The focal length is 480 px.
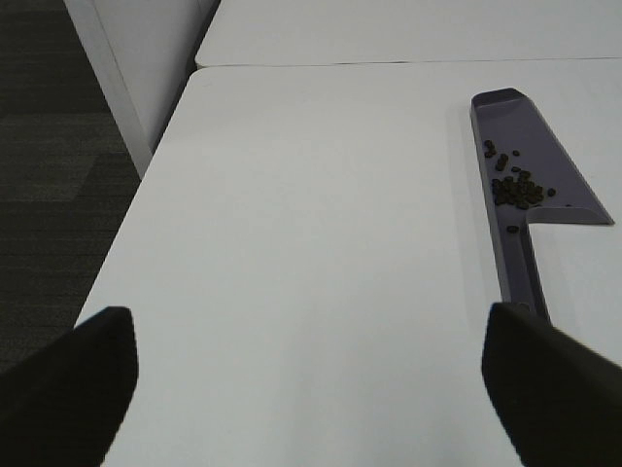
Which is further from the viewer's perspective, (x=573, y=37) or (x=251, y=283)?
(x=573, y=37)

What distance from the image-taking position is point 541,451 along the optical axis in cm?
9.7

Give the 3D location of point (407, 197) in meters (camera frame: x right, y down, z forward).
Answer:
(0.105, -0.017, 0.511)

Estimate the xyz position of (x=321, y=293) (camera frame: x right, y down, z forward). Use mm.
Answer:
(11, 73, 435)

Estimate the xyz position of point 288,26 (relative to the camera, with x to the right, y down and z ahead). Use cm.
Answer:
(-3.5, -30.4, 78.9)

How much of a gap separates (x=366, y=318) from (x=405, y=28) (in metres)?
0.52

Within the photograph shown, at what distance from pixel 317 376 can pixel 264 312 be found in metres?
0.07

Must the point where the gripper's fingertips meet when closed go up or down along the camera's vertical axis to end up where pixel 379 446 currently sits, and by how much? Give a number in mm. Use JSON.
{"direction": "down", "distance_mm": 134}

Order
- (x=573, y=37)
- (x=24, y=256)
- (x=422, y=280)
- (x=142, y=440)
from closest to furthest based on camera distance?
(x=142, y=440) → (x=422, y=280) → (x=573, y=37) → (x=24, y=256)

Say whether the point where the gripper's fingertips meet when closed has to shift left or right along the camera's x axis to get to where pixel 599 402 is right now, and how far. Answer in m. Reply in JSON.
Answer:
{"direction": "right", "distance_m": 0.047}

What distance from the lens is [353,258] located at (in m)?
0.46

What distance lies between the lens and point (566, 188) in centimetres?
50.4

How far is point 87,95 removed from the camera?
7.214ft

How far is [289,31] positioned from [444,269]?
0.51 metres

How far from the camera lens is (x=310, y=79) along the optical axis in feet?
2.22

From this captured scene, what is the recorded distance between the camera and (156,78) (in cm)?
64.7

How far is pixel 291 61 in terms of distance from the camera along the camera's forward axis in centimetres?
71.4

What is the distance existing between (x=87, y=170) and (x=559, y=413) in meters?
1.98

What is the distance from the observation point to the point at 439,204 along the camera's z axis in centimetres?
50.1

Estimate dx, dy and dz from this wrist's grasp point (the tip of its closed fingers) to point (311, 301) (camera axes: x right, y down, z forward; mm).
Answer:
(2, 47, 308)

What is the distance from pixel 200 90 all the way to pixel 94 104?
5.617ft

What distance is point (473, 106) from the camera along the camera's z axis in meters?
0.60

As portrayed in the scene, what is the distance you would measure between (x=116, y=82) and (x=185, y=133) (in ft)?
0.32

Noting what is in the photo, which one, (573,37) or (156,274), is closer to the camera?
(156,274)

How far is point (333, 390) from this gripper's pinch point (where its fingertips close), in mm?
273

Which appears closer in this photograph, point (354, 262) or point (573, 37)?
point (354, 262)

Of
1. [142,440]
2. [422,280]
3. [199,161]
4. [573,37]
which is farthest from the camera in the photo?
[573,37]
